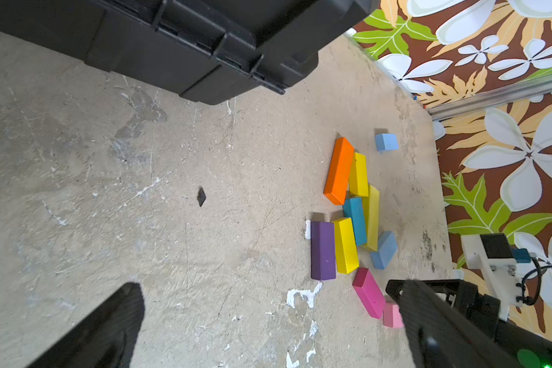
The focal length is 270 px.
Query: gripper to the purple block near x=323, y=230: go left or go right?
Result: right
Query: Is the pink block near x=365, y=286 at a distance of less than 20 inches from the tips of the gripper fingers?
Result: Yes.
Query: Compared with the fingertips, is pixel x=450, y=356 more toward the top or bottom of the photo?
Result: Bottom.
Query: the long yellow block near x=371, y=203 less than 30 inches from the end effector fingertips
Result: Yes.
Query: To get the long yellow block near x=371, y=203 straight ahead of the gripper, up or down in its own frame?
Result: down
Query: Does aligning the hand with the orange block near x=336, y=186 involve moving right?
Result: Yes.
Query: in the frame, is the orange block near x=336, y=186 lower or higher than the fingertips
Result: Higher.
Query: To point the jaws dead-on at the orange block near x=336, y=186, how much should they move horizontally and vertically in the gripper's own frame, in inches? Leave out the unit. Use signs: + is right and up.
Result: (3, -5)
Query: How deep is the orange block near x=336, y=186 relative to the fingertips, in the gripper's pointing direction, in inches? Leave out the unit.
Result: 9
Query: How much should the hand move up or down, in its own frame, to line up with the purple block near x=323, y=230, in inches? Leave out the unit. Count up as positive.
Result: -6
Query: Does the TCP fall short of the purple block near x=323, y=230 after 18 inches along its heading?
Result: No.
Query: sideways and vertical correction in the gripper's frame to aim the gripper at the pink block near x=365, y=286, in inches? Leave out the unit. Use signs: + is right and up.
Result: (5, -9)
